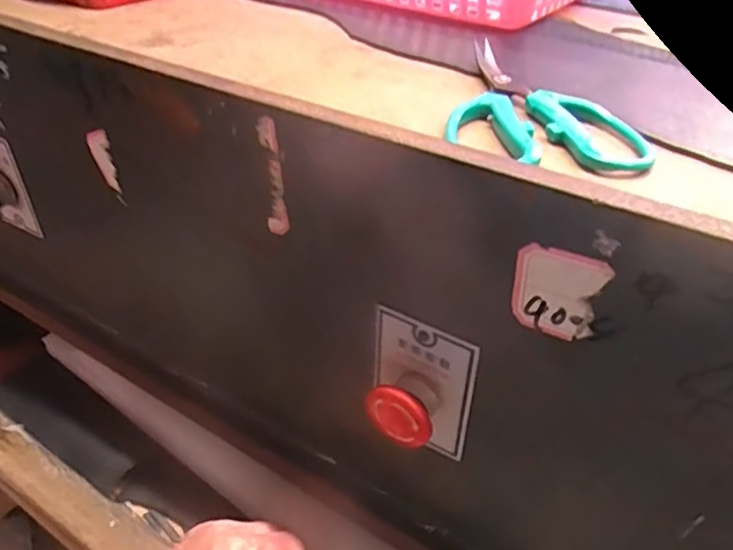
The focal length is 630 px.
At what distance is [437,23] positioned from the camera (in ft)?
1.575

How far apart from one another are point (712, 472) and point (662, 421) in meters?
0.030

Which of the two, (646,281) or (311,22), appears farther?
(311,22)

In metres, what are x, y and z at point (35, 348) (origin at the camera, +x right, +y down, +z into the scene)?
(-0.335, 0.074, 0.631)

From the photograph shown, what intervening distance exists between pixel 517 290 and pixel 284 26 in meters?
0.307

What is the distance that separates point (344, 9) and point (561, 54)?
190 mm

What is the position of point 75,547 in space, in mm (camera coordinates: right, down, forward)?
(-220, 205, 472)

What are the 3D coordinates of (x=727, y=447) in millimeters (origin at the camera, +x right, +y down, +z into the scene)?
(151, 72, 262)

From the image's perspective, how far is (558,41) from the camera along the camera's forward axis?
0.443 m

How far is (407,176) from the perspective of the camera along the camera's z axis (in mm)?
382

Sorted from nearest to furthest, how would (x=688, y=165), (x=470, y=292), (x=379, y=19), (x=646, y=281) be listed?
(x=646, y=281), (x=688, y=165), (x=470, y=292), (x=379, y=19)

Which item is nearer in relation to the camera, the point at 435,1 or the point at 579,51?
the point at 579,51

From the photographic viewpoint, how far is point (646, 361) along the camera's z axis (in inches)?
10.36

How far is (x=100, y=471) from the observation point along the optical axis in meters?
0.506

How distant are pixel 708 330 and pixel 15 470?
0.516 m

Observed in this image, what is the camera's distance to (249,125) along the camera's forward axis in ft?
1.071

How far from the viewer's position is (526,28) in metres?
0.460

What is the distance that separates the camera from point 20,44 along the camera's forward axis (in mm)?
417

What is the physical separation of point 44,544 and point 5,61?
0.579 meters

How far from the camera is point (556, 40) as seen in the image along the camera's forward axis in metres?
0.445

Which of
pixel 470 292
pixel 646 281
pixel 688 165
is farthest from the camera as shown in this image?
pixel 470 292

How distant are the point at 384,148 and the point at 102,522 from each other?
353mm

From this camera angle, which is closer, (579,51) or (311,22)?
(579,51)
